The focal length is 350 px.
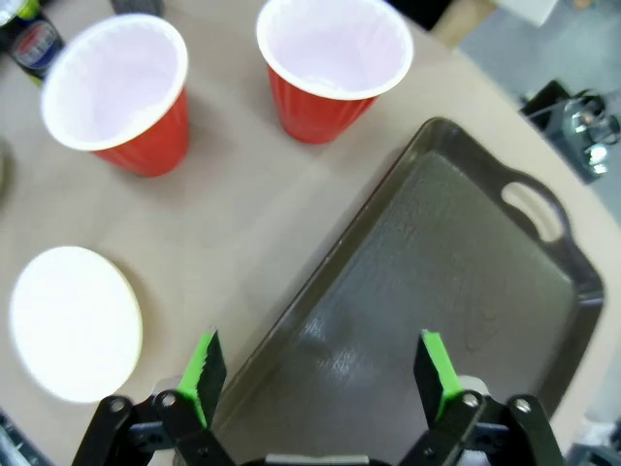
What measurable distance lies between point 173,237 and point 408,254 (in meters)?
0.190

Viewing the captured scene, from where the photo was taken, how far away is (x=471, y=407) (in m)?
0.092

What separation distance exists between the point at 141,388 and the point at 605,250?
1.652ft

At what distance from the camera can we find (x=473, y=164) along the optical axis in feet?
0.975

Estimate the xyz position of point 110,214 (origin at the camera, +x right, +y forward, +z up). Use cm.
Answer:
(-17.0, 25.8, 2.2)

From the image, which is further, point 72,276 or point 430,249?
point 430,249

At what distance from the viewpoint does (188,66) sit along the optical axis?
28.4 centimetres

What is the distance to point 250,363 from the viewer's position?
23.2 cm

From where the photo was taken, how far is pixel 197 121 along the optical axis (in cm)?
27.8

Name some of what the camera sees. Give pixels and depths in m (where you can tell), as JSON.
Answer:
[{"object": "cups", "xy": [121, 92]}, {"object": "bowl", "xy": [77, 323], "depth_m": 0.211}]

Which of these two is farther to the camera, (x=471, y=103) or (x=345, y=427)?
(x=471, y=103)

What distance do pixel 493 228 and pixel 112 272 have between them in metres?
0.316

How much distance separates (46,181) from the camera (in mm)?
251

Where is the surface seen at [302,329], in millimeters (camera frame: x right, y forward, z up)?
(-10, 265, -68)

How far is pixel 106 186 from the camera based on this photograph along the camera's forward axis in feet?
0.852

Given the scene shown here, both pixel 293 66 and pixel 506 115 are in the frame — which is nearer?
pixel 293 66

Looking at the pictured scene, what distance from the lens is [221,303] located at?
26.2 cm

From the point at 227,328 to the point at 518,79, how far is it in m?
1.542
